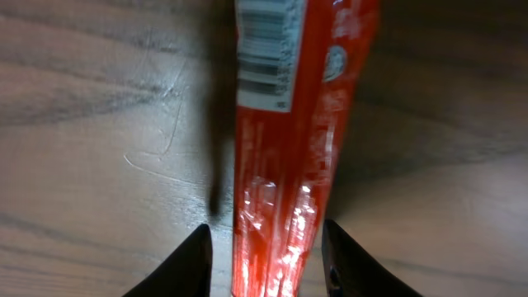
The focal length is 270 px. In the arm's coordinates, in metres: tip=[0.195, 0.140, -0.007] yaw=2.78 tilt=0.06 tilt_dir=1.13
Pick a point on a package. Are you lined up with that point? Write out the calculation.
Package: at (305, 37)
Where the gripper would land: (261, 245)
Error right in the image ≈ 0.012 m
Error up in the image ≈ 0.069 m
Image right, in the arm's axes = (cos(yaw), sin(yaw)) = (cos(2.78), sin(2.78)) = (-0.935, 0.354)
Image up, in the arm's axes = (-sin(yaw), cos(yaw)) = (-0.354, -0.935)
Move = error right × image right + error up × image up = 0.012 × (-0.935, 0.354) + 0.069 × (-0.354, -0.935) = (-0.036, -0.060) m
New position = tip + move = (0.195, 0.140) + (-0.036, -0.060) = (0.159, 0.080) m
Length of the move = √((-0.036)² + (-0.060)²) = 0.070 m
Lined up (within 0.02 m)? 0.070 ≥ 0.02, so no
